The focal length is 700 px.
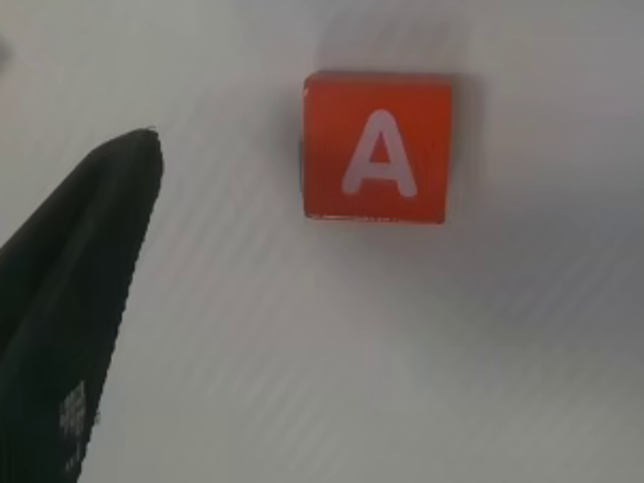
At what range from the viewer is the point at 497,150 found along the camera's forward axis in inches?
6.04

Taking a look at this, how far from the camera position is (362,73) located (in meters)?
0.151

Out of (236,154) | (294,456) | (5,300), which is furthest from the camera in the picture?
(294,456)

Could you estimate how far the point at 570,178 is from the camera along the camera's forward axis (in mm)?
153

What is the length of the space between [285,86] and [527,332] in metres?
0.082

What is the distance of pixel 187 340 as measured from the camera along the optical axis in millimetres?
181

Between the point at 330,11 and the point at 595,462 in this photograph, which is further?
the point at 595,462

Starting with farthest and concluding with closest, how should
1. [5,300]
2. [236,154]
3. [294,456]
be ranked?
1. [294,456]
2. [236,154]
3. [5,300]

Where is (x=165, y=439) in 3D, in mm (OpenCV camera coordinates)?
(-41, 53, 193)

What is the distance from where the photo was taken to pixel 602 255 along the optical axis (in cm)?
15.9

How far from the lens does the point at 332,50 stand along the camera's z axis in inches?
5.91

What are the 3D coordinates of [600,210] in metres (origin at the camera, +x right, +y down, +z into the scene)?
(0.064, -0.007, 0.155)

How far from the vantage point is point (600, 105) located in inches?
5.78

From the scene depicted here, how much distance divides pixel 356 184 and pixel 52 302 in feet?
0.237

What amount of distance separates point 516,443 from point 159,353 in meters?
0.095

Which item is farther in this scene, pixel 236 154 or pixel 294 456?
pixel 294 456

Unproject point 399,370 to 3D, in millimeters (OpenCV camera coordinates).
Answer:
(20, 32, 177)

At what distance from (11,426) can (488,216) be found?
112mm

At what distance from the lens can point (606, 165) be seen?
151mm

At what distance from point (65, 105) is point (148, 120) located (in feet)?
0.065

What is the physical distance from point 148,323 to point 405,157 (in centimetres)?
8.2

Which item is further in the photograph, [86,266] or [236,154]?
[236,154]

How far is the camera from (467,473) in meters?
0.185
